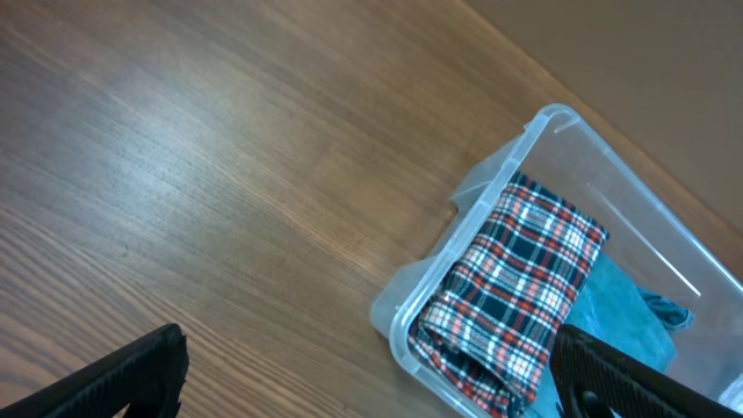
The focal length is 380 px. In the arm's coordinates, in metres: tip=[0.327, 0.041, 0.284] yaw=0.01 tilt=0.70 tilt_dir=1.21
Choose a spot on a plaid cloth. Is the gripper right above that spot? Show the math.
Plaid cloth: at (483, 330)
Spot straight below the gripper: (284, 296)
Error right in the picture ≈ 0.182 m
Error up in the picture ≈ -0.030 m
Picture right, in the arm's axes = (cos(yaw), sin(yaw)) = (cos(0.01), sin(0.01)) = (1.000, 0.010)
Picture up, in the arm's axes = (-sin(yaw), cos(yaw)) = (-0.010, 1.000)
Move = error right · picture right + error up · picture up = 0.182 · (1.000, 0.010) + (-0.030) · (-0.010, 1.000) = (0.182, -0.028) m
New position = tip + move = (0.327, 0.041) + (0.182, -0.028) = (0.509, 0.013) m
Length of the move = √(0.182² + (-0.028)²) = 0.184 m
Lined up (within 0.02 m)? 0.184 ≥ 0.02, so no
